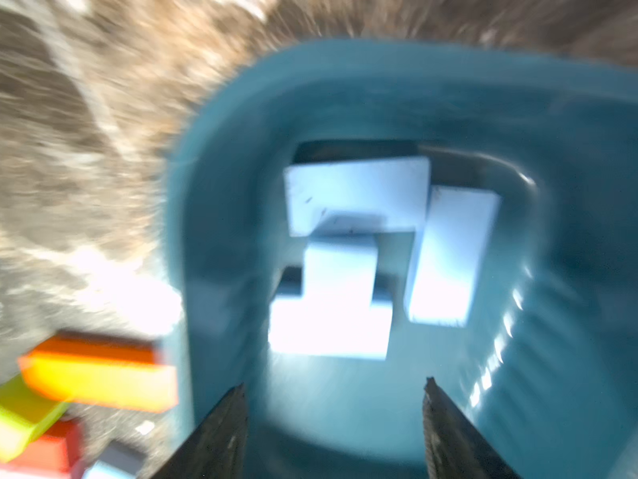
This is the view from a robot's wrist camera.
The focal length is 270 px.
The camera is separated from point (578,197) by 106 millimetres.
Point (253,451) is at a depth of 170 millimetres.
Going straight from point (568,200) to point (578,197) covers 6 millimetres.
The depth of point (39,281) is 163 millimetres.
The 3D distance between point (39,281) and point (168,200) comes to 157 millimetres.
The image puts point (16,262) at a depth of 161 millimetres.
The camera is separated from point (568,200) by 112 millimetres.
